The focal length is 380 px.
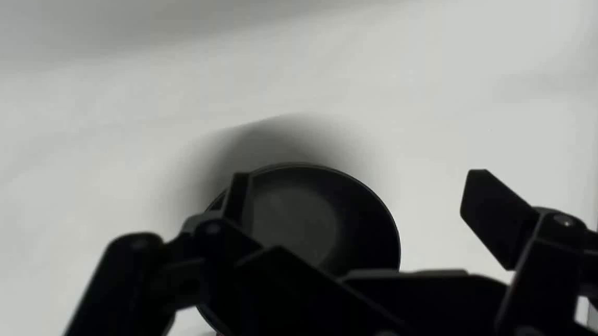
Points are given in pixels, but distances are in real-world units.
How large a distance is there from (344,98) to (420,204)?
12.7 cm

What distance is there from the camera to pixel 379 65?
1.072ft

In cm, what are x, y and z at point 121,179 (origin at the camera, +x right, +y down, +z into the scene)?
(-15.0, 1.0, 32.4)

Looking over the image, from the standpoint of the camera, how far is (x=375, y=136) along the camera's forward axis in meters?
0.34

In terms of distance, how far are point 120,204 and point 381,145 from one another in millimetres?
234

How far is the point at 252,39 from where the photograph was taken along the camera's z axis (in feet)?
1.01

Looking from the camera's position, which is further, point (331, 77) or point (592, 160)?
point (592, 160)

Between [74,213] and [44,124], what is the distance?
0.08 meters

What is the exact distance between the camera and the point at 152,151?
0.32m

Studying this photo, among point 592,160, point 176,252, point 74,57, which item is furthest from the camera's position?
point 592,160

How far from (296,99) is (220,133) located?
2.78 inches

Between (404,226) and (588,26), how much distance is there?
0.789 feet

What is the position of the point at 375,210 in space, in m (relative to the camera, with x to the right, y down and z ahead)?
(0.062, 0.035, 0.312)

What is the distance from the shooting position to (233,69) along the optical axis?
0.31 meters

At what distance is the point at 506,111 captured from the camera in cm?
35.2

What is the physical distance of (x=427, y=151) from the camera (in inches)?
13.87

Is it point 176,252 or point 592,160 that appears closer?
point 176,252

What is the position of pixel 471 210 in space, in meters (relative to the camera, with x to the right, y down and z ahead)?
(0.067, 0.016, 0.148)

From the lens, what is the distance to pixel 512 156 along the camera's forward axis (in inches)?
14.33

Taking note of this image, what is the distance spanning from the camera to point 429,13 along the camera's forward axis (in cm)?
32.0

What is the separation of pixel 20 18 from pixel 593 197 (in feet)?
1.75

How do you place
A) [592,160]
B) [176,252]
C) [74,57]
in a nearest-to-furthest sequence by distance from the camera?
[176,252] < [74,57] < [592,160]

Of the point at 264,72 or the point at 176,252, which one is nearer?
the point at 176,252
